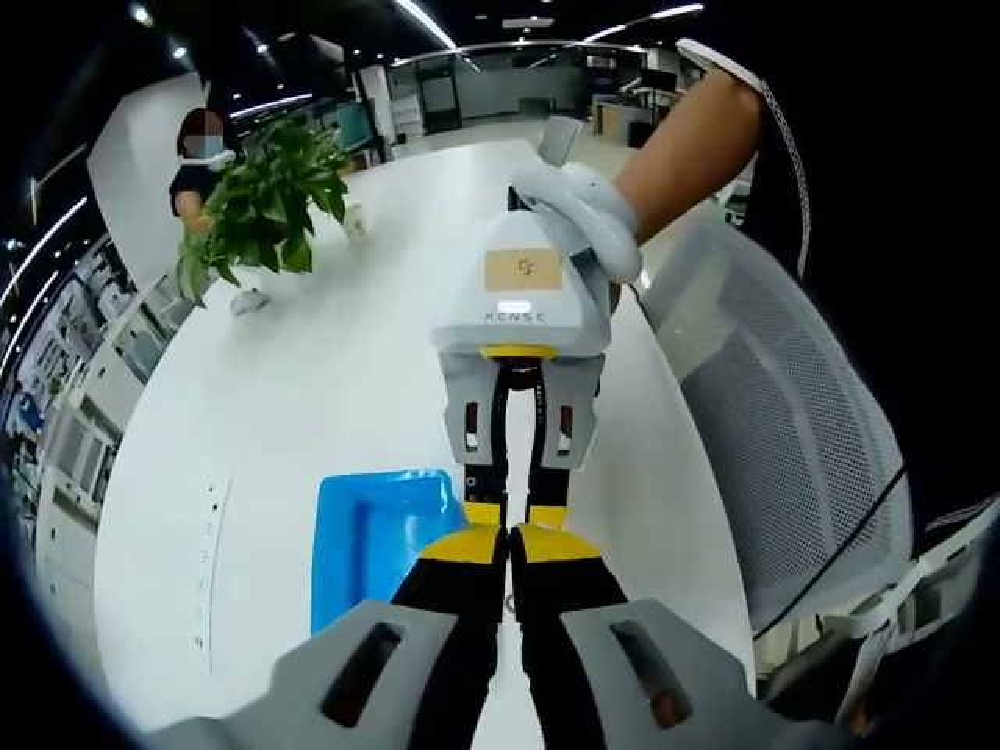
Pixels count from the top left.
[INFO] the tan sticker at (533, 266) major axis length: 2.5cm
